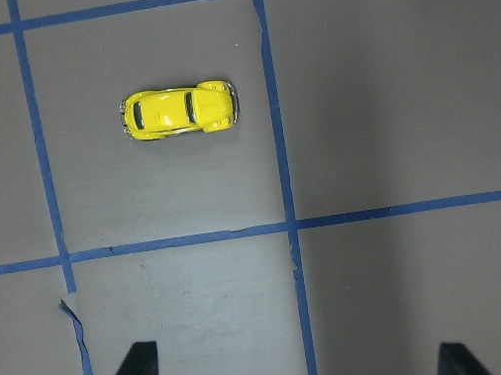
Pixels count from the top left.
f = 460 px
* **the yellow beetle car relative offset (hand frame) (mm; positive means right and down and forward):** (-61, -105, 283)
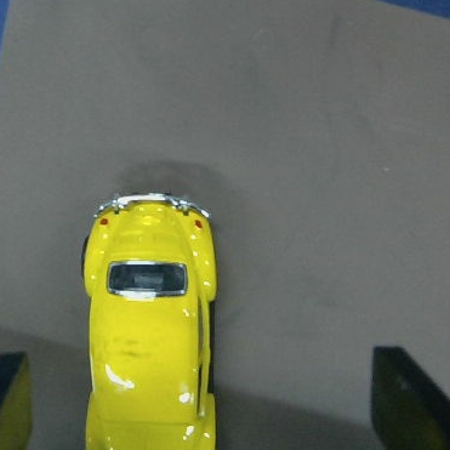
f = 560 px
* **the yellow beetle car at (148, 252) relative offset (hand frame) (mm; positive means right and down and forward):** (-15, -25, 31)
